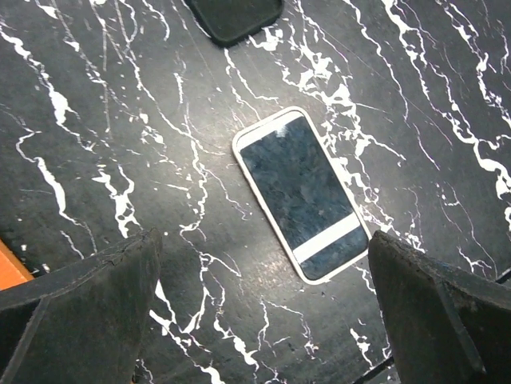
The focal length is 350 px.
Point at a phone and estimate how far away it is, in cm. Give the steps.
Location: (305, 200)
Endpoints: (262, 120), (343, 268)
Size in the image = √((343 − 262)² + (268 − 120)²) = 169 px
Real size ≈ 15.2 cm
Distance from the camera = focal length × real size / size in the image = 350 × 15.2 / 169 = 31.5 cm
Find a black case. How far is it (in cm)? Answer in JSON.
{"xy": [232, 19], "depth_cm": 31.1}
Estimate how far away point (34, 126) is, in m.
0.282
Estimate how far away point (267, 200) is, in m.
0.305
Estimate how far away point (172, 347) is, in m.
0.295
